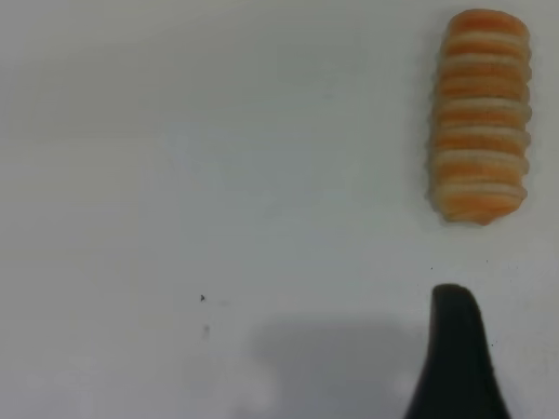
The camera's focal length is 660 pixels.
Would the bread make it through a 3.1 centimeters-wide passage?
no
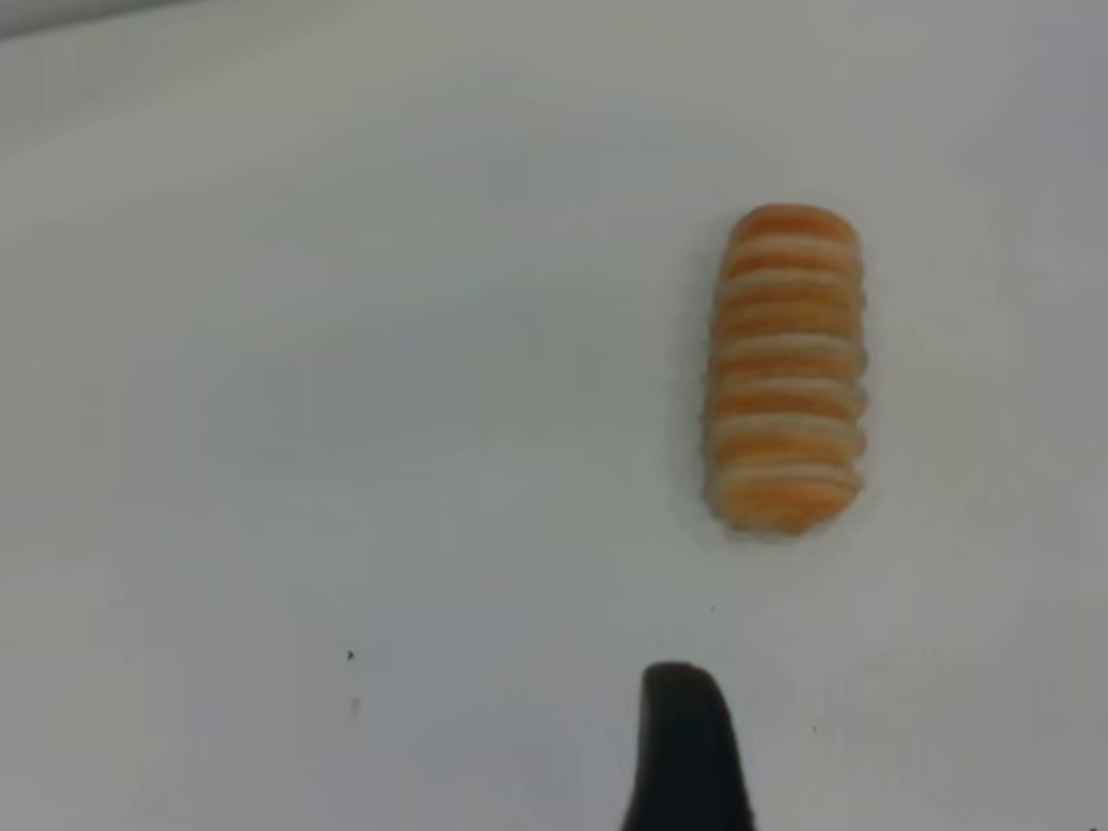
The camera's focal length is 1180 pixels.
Would the long bread make it through a 5 centimeters-wide passage?
no
